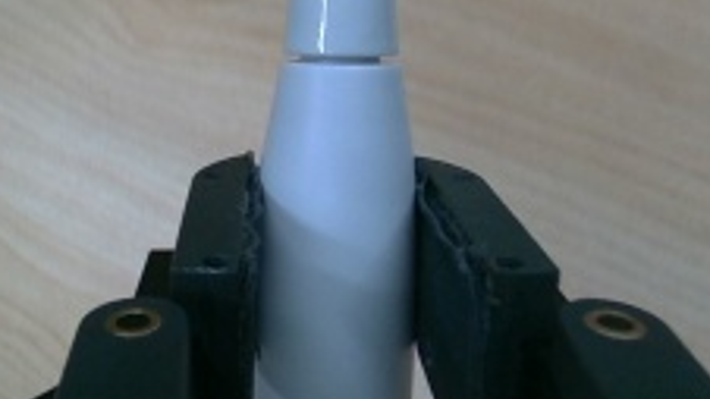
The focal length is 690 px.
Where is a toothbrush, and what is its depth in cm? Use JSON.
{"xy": [334, 287], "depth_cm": 8.8}
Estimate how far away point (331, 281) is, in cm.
8.8
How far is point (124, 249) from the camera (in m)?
0.209
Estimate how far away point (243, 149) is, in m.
0.219
